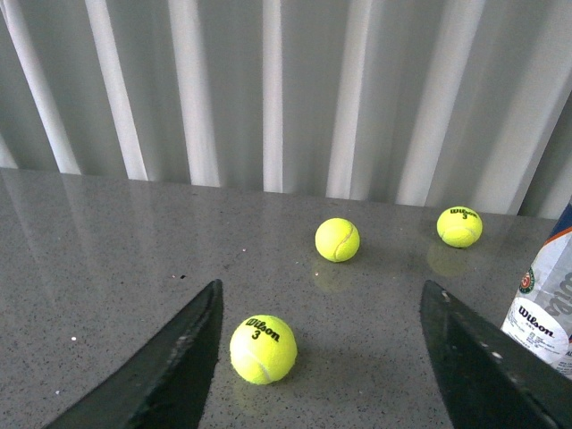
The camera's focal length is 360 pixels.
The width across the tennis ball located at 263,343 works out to 6.7 cm.
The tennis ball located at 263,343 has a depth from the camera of 34.4 cm.
